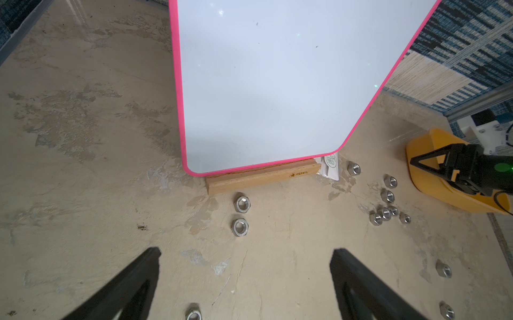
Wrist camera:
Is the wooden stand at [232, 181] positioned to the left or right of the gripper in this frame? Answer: For the wooden stand at [232, 181], it's left.
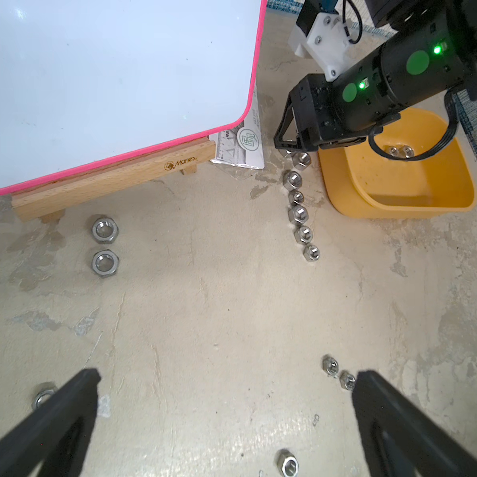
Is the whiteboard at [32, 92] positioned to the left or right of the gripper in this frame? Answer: For the whiteboard at [32, 92], it's left.
